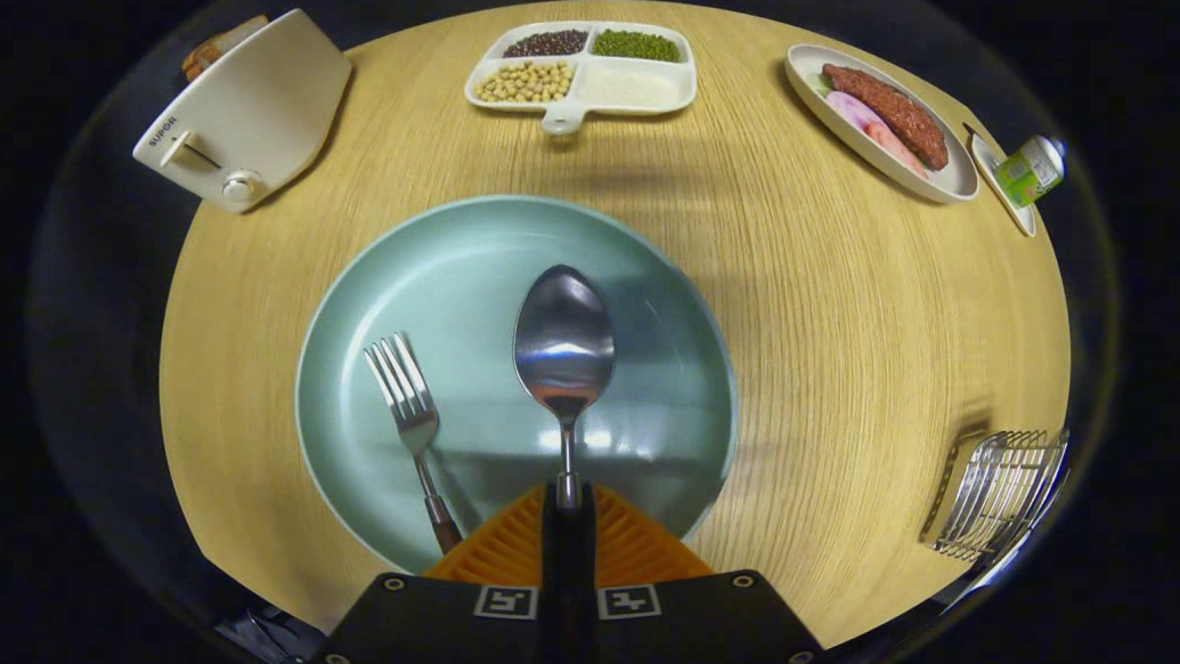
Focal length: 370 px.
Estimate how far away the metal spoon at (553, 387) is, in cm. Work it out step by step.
True size ≈ 3.3 cm
Edge pixels: (526, 387), (605, 387)
Size in the image = 605 - 526 = 79 px
Depth = focal length · true size / size in the image = 370 · 3.3 / 79 = 15.5 cm
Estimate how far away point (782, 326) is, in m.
0.175
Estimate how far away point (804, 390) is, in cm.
16.7
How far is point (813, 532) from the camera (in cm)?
15.0
